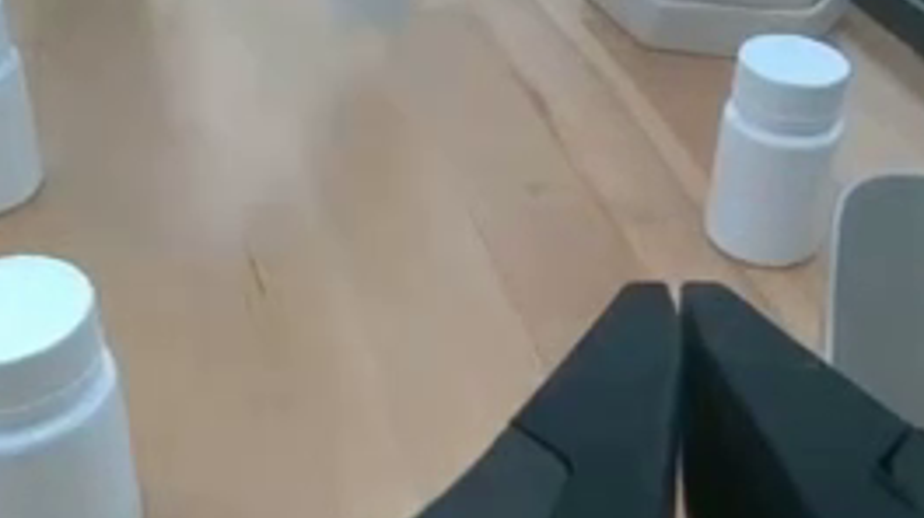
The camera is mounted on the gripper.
grip width for the white cap located at x=792, y=71: 4 cm
the bottle located at x=22, y=404 / the white cap located at x=792, y=71 distance: 24 cm
camera range to the bottle located at x=22, y=404: 23 cm
